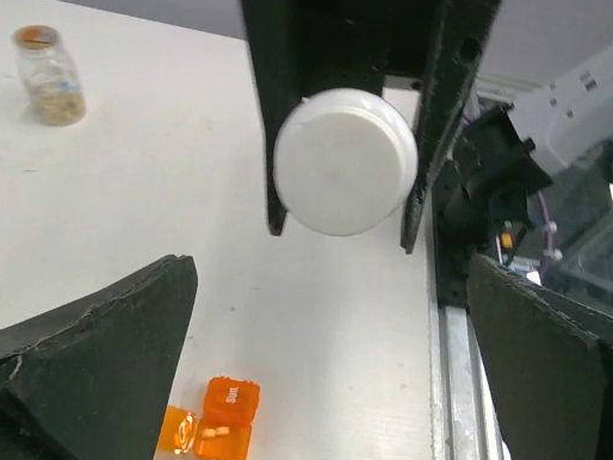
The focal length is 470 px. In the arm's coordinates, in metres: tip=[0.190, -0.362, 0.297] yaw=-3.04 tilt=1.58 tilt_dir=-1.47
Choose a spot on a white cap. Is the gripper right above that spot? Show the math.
White cap: pixel (345, 145)
Going straight down, the gripper lands at: (267, 458)
Error right in the image: about -0.001 m
Error up in the image: about 0.020 m
Image right, in the arm's axes = (cos(yaw), sin(yaw)) = (cos(-3.04), sin(-3.04)) = (-0.995, -0.101)
Image up, in the arm's axes = (-sin(yaw), cos(yaw)) = (0.101, -0.995)
Move = error right * image right + error up * image up = -0.001 * (-0.995, -0.101) + 0.020 * (0.101, -0.995) = (0.003, -0.020) m
Target = tip + move = (0.190, -0.362) + (0.003, -0.020) = (0.193, -0.382) m
Distance to move = sqrt(0.003^2 + (-0.020)^2) = 0.02022 m
Lined up (within 0.02 m)? 0.02022 >= 0.02, so no
